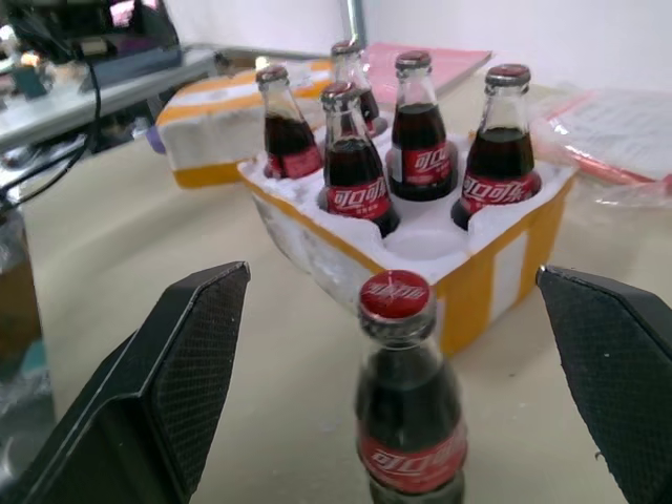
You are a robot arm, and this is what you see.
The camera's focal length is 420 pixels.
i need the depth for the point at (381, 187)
About 325 mm
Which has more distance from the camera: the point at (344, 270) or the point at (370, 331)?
The point at (344, 270)
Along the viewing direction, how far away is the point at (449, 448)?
About 174 mm
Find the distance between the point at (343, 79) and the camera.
About 396 mm
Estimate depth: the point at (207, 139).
About 551 mm
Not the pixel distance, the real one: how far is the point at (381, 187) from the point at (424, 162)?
About 51 mm
